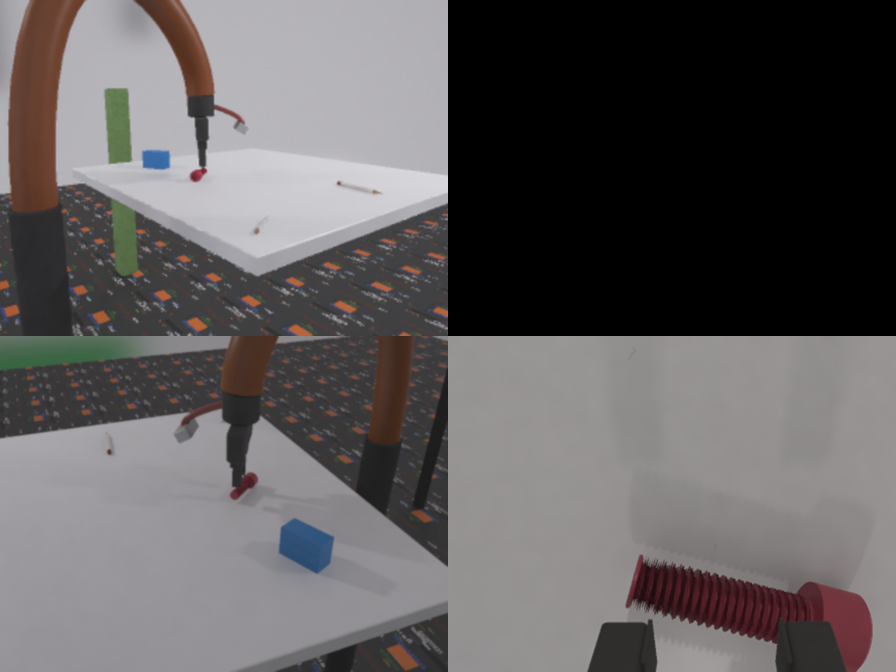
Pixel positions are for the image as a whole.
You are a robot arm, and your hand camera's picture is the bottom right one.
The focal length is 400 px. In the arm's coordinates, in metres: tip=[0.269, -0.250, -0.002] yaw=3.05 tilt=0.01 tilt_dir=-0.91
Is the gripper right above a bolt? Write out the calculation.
Bolt: at (752, 606)
Where the gripper would land: (716, 602)
Error right in the picture ≈ 0.012 m
Error up in the picture ≈ -0.001 m
Picture right, in the arm's axes = (cos(yaw), sin(yaw)) = (cos(3.05), sin(3.05)) = (-0.996, 0.091)
Picture up, in the arm's axes = (-sin(yaw), cos(yaw)) = (-0.091, -0.996)
Move = error right × picture right + error up × picture up = 0.012 × (-0.996, 0.091) + (-0.001) × (-0.091, -0.996) = (-0.012, 0.002) m
Target = tip + move = (0.269, -0.250) + (-0.012, 0.002) = (0.257, -0.248) m
Distance to move = √((-0.012)² + 0.002²) = 0.012 m
Lined up (within 0.02 m)? 0.012 < 0.02, so yes
